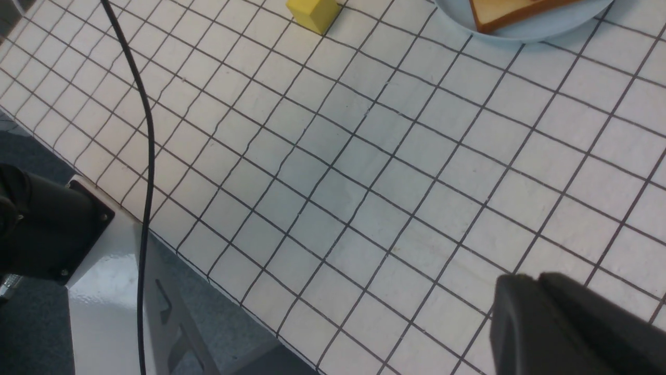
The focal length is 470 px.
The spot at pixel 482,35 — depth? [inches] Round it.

It's roughly 17in from the lens.

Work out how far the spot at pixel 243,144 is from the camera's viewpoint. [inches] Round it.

Maybe 20in.

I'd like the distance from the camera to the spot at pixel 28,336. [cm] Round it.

The camera is 142cm from the spot at pixel 28,336.

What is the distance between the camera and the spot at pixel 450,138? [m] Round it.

It's 0.43m away.

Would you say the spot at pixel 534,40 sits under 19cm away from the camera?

no

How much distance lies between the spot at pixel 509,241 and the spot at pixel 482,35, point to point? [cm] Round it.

About 19cm apart.

